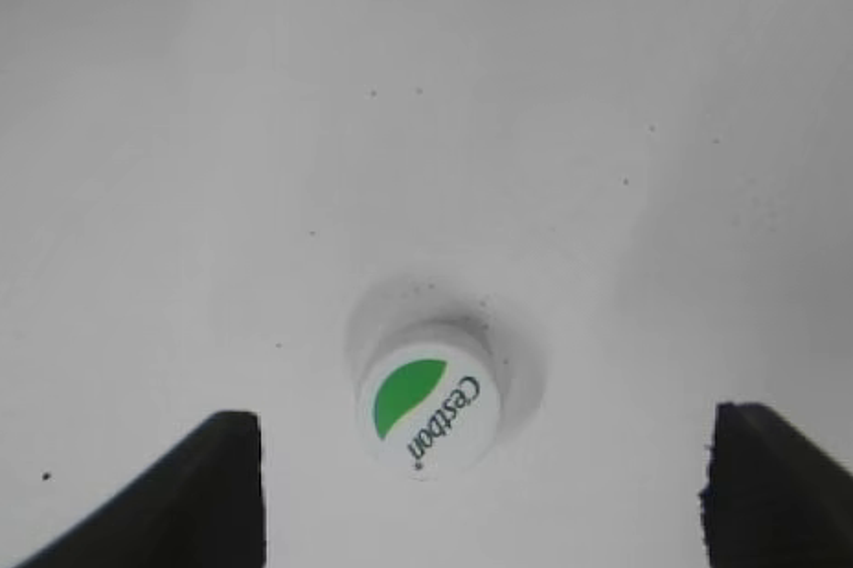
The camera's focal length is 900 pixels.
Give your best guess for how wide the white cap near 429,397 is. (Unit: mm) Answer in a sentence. The real width of the white cap near 429,397 is roughly 29 mm.
